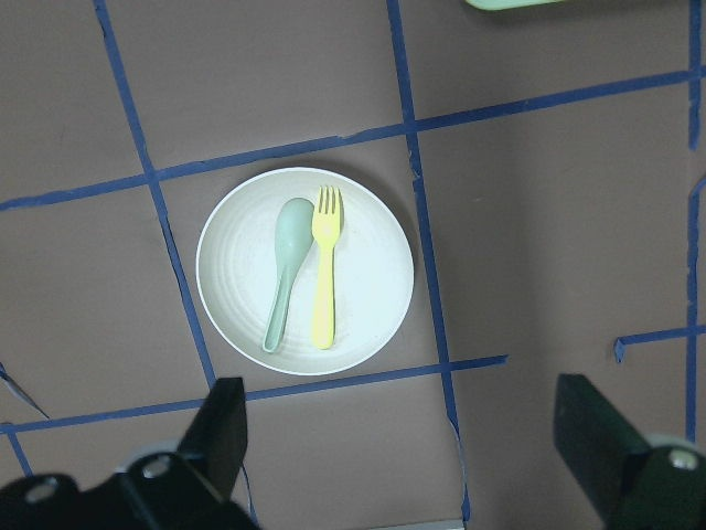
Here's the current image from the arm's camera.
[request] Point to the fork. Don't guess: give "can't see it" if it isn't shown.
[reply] (324, 275)
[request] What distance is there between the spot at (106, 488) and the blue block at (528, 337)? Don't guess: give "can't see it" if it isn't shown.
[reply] can't see it
